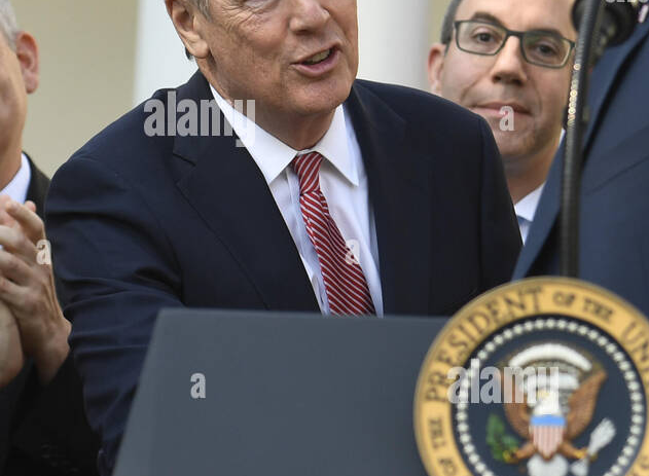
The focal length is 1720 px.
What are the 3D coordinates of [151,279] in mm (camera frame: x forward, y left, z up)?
(2649, 267, -64)

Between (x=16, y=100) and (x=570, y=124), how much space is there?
103 inches

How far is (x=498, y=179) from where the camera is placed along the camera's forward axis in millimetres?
3032

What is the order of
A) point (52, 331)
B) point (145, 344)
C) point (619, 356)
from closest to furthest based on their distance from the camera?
point (619, 356) → point (145, 344) → point (52, 331)

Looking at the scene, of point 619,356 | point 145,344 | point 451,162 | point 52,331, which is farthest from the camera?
point 52,331

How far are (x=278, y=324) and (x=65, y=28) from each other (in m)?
6.51

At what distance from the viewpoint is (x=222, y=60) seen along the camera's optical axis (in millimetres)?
2917

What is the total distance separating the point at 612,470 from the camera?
59.2 inches

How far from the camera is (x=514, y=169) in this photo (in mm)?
4375

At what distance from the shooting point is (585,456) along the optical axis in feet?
4.96

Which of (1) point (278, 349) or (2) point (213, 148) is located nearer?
(1) point (278, 349)

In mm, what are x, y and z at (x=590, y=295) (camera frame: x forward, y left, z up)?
(1512, -230, -49)

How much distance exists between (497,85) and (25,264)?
1.41m

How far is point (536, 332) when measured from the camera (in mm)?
1519

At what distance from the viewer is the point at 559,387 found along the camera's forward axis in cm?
151

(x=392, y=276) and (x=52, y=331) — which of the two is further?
(x=52, y=331)

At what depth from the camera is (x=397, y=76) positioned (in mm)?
5092

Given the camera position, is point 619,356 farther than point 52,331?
No

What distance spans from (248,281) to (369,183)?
32 centimetres

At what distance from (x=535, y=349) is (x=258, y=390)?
0.81 feet

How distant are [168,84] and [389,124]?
2.06 metres

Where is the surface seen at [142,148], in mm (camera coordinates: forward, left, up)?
(2818, 300, 147)

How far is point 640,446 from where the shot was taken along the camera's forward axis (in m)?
1.50
